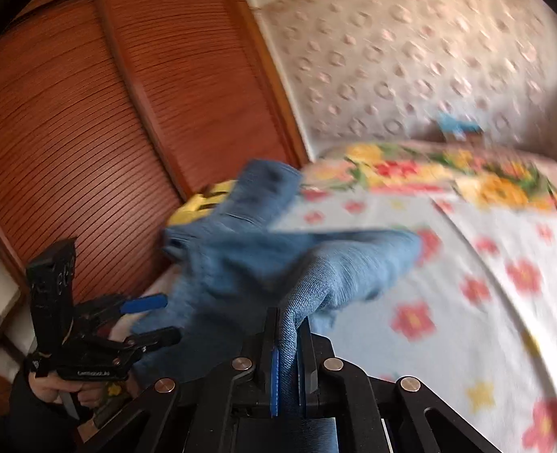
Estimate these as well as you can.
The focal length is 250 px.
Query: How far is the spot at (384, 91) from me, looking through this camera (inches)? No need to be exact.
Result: About 63 inches.
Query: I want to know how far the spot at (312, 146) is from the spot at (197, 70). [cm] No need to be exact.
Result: About 157 centimetres.
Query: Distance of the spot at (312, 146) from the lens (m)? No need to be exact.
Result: About 2.32 metres.
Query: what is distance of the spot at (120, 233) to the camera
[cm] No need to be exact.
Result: About 74 centimetres.
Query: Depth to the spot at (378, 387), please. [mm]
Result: About 61 millimetres.
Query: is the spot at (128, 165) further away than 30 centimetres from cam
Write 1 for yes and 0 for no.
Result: 1
